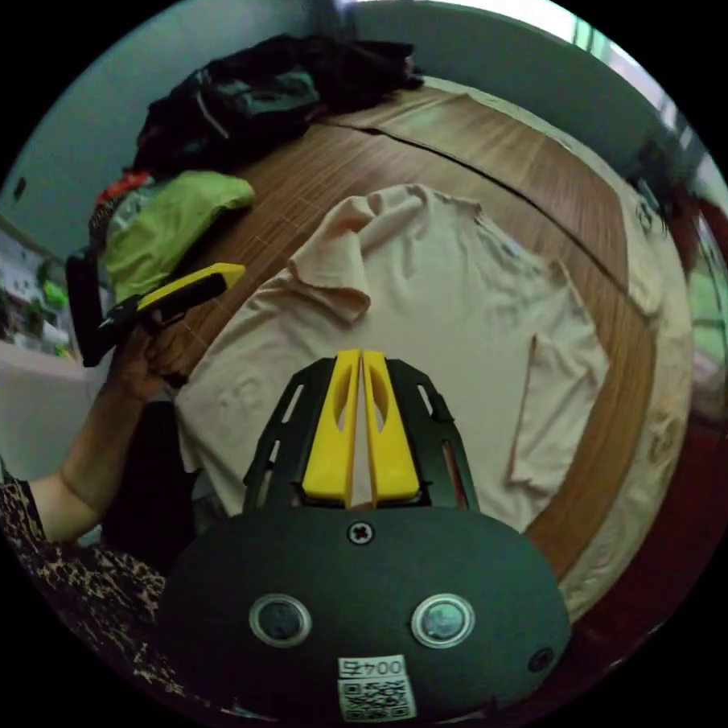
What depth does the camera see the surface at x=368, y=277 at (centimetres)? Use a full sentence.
Relative to the camera, the surface at x=368, y=277 sits at a depth of 29.9 centimetres.
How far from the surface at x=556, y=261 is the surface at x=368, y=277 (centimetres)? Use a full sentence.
The distance of the surface at x=368, y=277 from the surface at x=556, y=261 is about 32.9 centimetres.
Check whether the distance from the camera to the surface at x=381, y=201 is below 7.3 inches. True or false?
False.
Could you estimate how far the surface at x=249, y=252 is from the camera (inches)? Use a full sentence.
The camera is separated from the surface at x=249, y=252 by 12.8 inches.
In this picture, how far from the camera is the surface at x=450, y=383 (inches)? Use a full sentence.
Measured from the camera, the surface at x=450, y=383 is 10.6 inches away.
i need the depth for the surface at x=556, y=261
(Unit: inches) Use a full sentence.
Along the camera's viewing axis, the surface at x=556, y=261 is 10.8 inches out.
